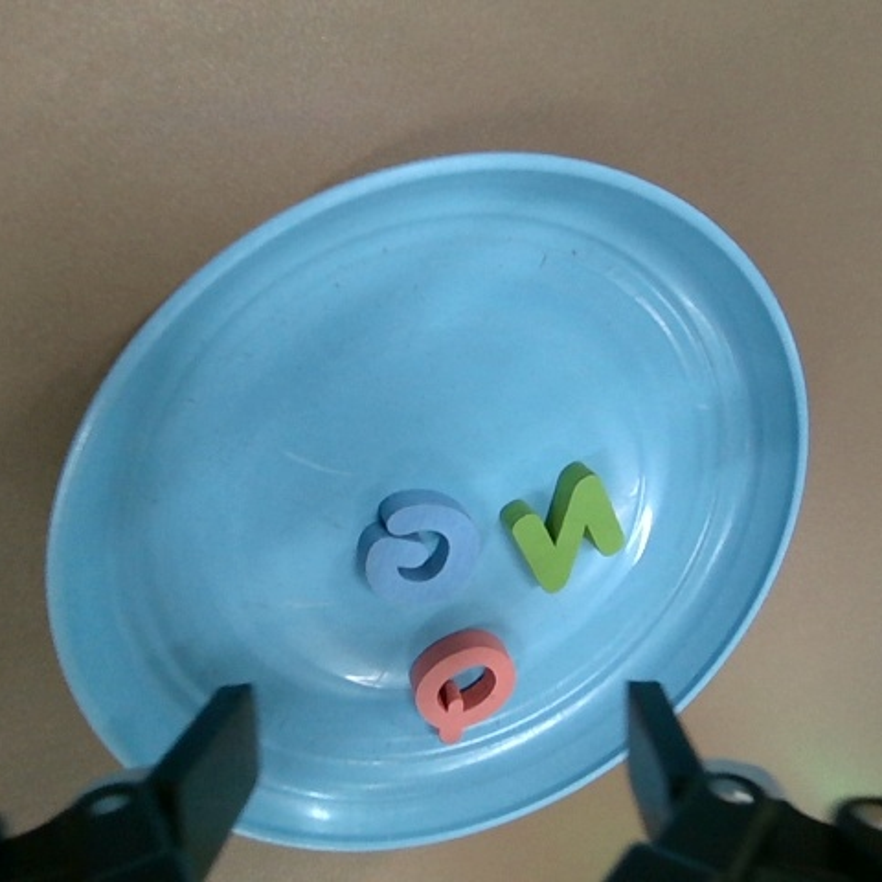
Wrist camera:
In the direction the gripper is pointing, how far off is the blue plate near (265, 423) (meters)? 0.011 meters
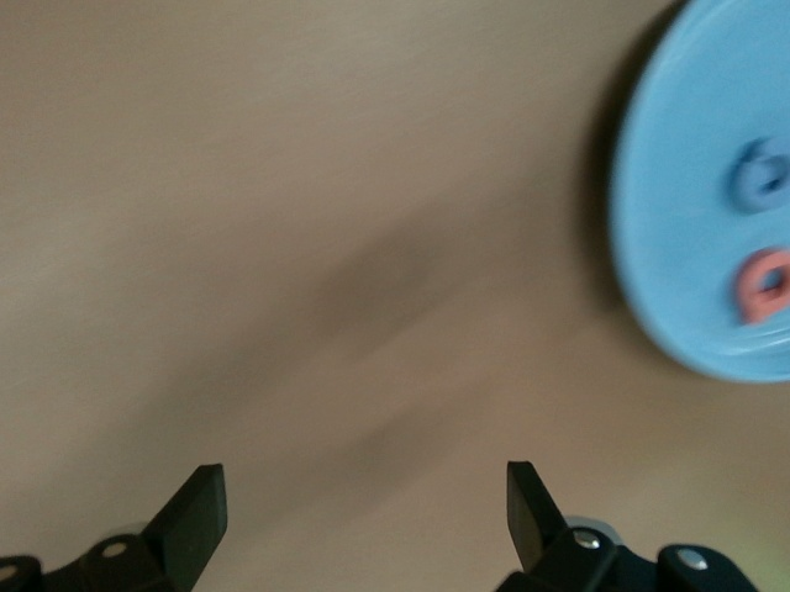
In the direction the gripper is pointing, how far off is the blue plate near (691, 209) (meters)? 0.065 meters
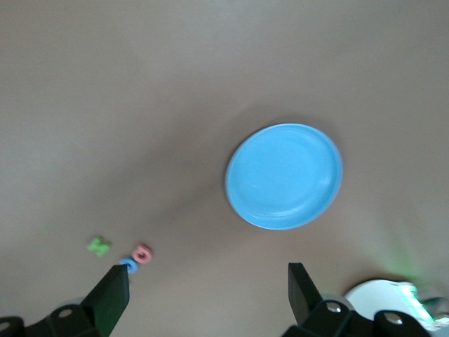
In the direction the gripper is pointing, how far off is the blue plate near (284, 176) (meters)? 0.318 meters
